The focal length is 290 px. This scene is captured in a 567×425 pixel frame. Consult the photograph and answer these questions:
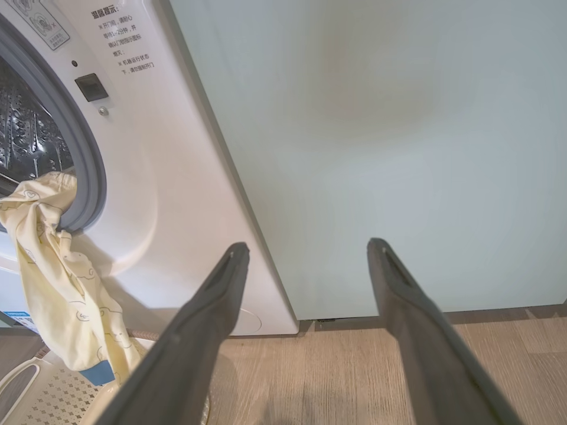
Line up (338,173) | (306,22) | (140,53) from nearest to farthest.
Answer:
(306,22) < (140,53) < (338,173)

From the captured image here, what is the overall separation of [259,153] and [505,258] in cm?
33.2

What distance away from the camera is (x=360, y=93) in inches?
9.14

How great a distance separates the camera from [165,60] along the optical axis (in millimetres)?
234

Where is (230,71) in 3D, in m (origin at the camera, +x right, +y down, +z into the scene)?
(-0.042, -0.113, 0.234)

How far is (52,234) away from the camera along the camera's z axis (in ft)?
1.327

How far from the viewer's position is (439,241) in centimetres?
33.3

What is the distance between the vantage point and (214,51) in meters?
0.225

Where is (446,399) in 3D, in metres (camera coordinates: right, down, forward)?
(0.033, 0.039, 0.056)

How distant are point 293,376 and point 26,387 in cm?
42.7

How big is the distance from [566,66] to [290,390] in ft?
1.793

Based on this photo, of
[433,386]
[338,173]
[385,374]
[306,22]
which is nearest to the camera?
[433,386]

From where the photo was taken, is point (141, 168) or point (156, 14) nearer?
point (156, 14)

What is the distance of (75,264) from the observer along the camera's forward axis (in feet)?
1.357

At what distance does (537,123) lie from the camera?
0.228 meters

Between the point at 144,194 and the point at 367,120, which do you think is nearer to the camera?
the point at 367,120

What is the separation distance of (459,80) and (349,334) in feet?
1.507

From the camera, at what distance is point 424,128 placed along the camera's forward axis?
0.245 meters

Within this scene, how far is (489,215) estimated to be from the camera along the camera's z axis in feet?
0.983

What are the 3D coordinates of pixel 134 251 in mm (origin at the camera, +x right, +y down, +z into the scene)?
(-210, 56, 427)

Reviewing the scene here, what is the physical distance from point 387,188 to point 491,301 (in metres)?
0.282

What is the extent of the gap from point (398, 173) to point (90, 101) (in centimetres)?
30.4

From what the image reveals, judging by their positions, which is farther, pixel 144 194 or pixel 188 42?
pixel 144 194
